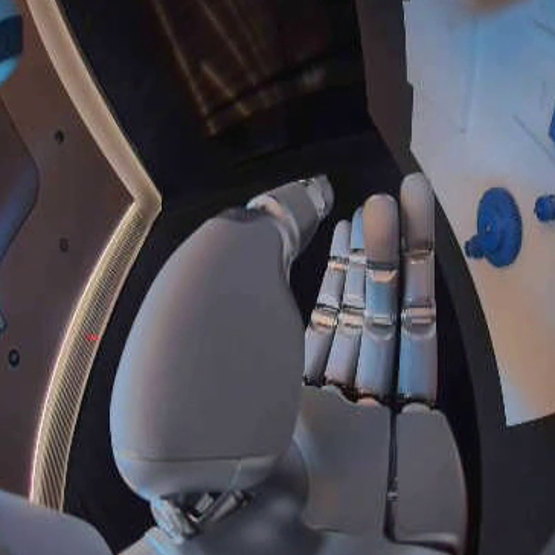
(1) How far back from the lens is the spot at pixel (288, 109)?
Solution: roughly 102.2 centimetres
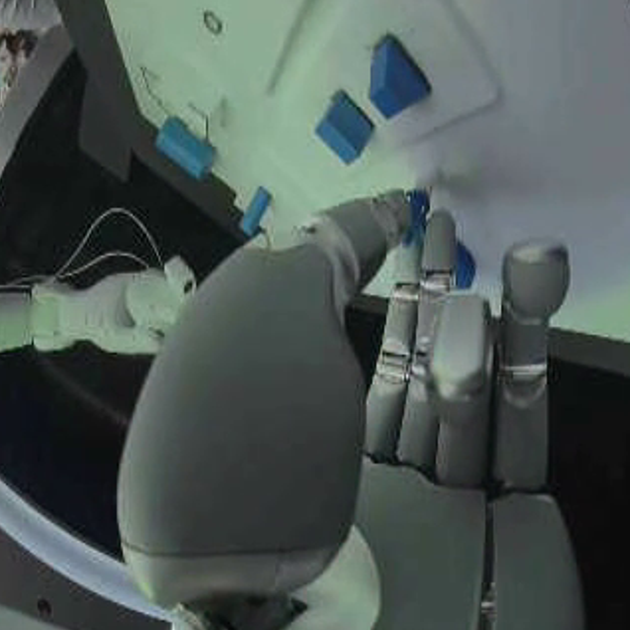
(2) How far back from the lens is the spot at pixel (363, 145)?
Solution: roughly 10.9 centimetres
